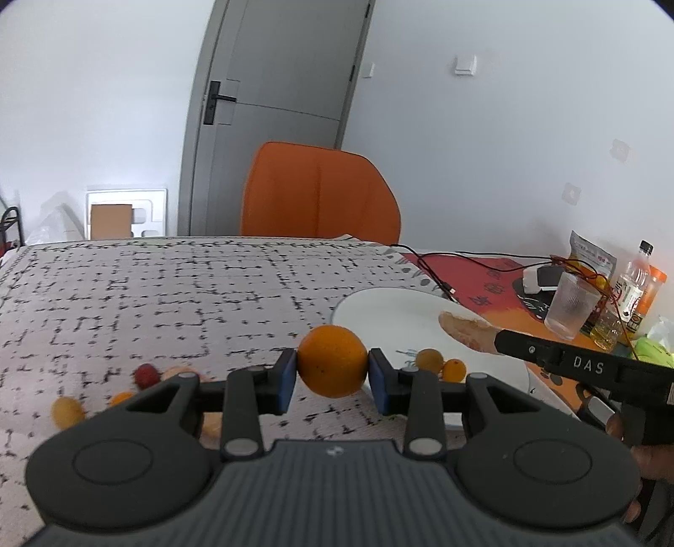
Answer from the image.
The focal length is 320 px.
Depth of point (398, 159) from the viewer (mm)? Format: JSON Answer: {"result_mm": 1316}
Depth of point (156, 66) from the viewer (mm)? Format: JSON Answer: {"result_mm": 1088}
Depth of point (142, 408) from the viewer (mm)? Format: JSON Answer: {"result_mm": 71}
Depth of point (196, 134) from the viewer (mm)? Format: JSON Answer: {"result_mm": 1365}
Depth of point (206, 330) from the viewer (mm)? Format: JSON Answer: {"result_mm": 278}
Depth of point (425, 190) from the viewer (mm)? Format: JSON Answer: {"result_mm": 1185}
